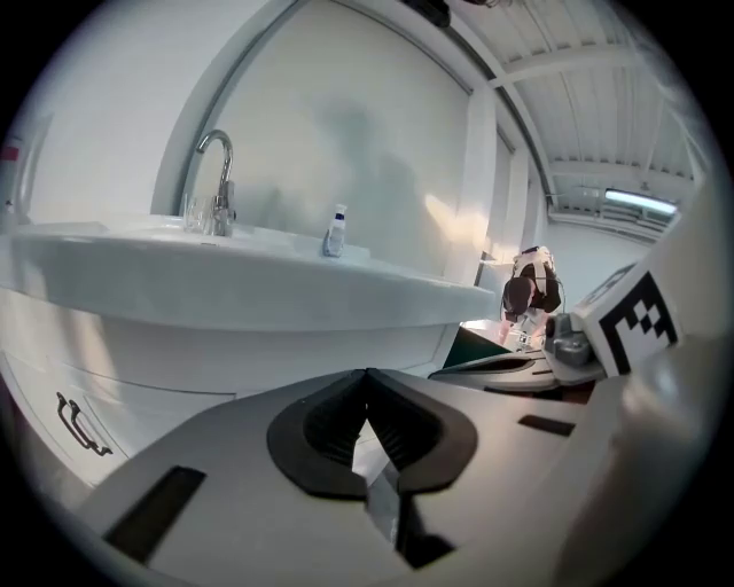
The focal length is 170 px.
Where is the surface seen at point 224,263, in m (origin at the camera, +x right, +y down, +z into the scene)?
(-0.094, -0.019, 0.095)

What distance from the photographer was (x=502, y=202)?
1.468 meters

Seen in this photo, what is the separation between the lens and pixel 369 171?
2.442 feet

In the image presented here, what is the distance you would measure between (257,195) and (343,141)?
455 mm

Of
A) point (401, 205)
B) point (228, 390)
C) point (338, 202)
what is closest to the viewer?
point (228, 390)

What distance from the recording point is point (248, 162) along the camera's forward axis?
0.496m

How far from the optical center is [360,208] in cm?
77.9

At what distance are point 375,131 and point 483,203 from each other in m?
0.899

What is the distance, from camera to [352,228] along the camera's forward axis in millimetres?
790

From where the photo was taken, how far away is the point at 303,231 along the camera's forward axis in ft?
2.244

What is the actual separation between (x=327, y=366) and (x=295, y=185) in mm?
722

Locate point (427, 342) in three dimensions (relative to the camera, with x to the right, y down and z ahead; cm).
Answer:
(9.4, 7.9, 25.0)

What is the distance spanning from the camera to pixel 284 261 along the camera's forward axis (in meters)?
0.096

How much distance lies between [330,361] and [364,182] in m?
0.831

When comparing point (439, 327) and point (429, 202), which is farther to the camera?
point (429, 202)

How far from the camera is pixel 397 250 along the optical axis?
956 mm

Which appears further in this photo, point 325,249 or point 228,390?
point 325,249
